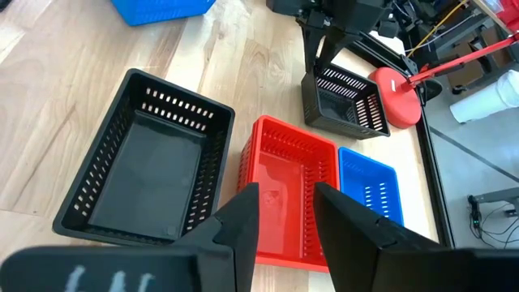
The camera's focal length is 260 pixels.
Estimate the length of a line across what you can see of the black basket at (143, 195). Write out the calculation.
Actual size ~ 11.0 cm
Edge pixels: (90, 148), (216, 200)
Size in pixels = sqrt((216 - 90)**2 + (200 - 148)**2) = 136 px
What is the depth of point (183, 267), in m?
0.035
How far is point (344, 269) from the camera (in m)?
0.076
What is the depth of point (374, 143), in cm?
49.5
